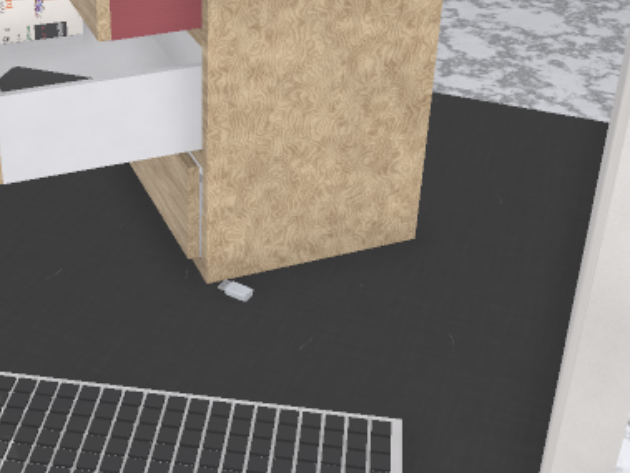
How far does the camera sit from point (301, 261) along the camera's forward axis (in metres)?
1.114

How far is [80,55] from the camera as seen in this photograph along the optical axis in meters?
1.176

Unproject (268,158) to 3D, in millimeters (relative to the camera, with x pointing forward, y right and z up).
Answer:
(1025, -45, 75)

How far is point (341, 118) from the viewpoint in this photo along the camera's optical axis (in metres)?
1.037

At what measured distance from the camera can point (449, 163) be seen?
4.289 ft

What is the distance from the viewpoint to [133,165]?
1.215 m

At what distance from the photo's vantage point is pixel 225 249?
106.2 centimetres

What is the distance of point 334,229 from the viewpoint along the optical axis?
1110 mm

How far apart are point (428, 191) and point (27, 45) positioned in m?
0.495

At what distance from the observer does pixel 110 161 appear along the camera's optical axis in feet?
3.213

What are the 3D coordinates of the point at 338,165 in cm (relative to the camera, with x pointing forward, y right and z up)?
(106.7, 2.3, 7.1)
